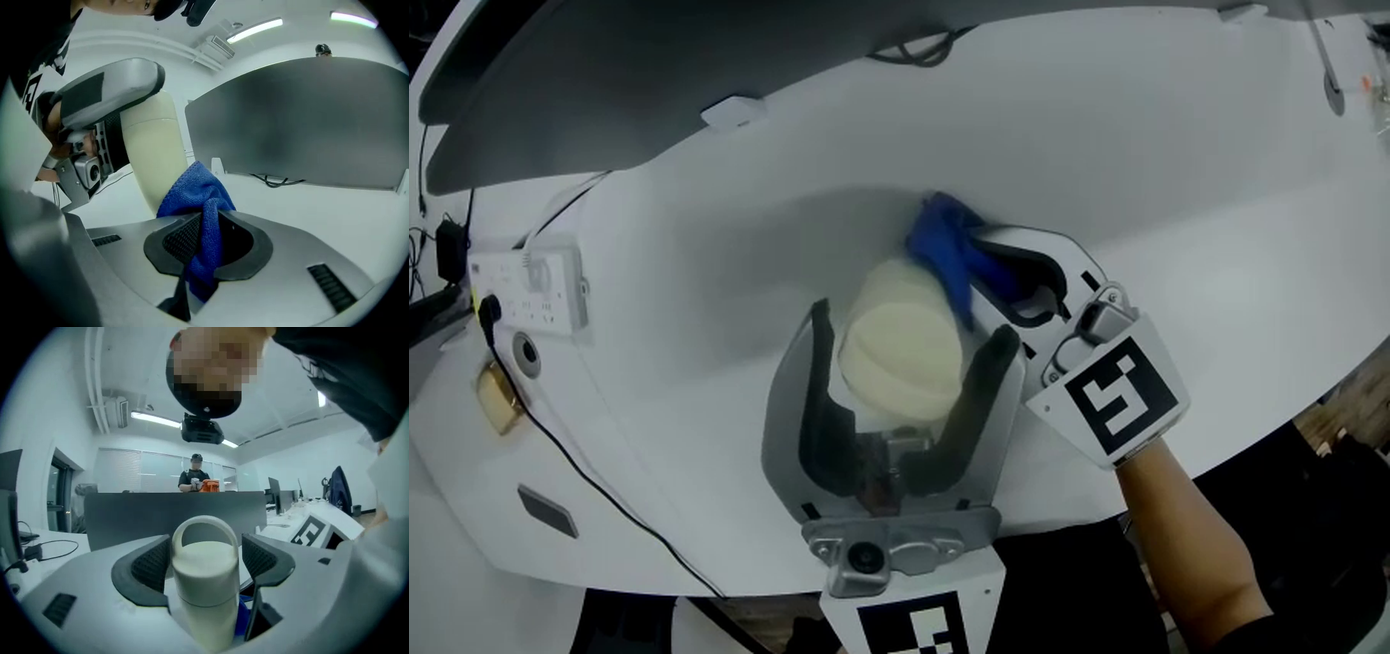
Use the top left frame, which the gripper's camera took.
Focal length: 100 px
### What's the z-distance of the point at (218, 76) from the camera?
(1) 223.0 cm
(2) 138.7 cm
1

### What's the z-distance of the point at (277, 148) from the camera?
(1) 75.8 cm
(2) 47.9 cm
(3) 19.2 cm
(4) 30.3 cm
3

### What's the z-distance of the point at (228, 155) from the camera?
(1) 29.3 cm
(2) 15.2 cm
1

